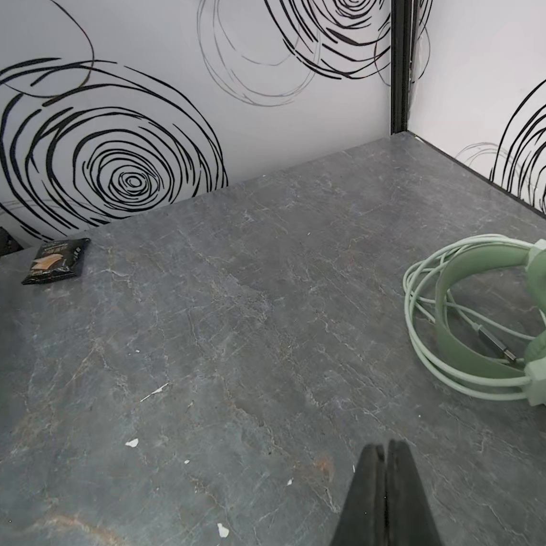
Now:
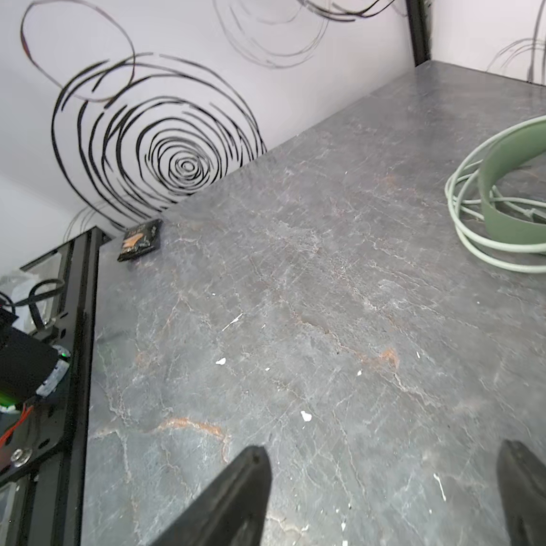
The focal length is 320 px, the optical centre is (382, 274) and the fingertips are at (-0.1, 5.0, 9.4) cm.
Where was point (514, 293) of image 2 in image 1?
[453, 411]
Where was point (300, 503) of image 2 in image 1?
out of view
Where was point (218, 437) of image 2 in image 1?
out of view
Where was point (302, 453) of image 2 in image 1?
out of view
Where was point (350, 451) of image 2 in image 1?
out of view
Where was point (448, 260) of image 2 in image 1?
[396, 360]
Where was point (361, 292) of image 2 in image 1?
[305, 380]
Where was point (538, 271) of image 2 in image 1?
[477, 396]
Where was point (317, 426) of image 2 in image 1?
[233, 545]
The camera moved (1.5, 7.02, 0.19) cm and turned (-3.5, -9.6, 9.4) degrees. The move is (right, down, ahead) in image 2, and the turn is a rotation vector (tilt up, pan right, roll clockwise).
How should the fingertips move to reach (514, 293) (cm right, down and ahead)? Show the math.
Match in image 1: (453, 411)
Lens distortion: small, but non-square pixels can throw off triangulation
Estimated depth ~ 28.8 cm
Right of the camera = (x - centre x) * depth / focal length = (514 - 382) * 28.8 / 320 = 11.9 cm
Down from the camera = (y - centre y) * depth / focal length = (293 - 274) * 28.8 / 320 = 1.7 cm
Offset = (right, down, depth) - fingertips = (11.9, 1.7, 28.8) - (-0.1, 5.0, 9.4) = (12.0, -3.3, 19.4) cm
Is that point where the fingertips would close? no
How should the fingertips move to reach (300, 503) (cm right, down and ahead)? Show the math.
Match in image 1: out of view, so can't triangulate
Estimated depth ~ 22.7 cm
Right of the camera ~ -5.8 cm
Down from the camera ~ 15.2 cm
Offset = (right, down, depth) - fingertips = (-5.8, 15.2, 22.7) - (-0.1, 5.0, 9.4) = (-5.7, 10.2, 13.3) cm
Is that point where the fingertips would close? no
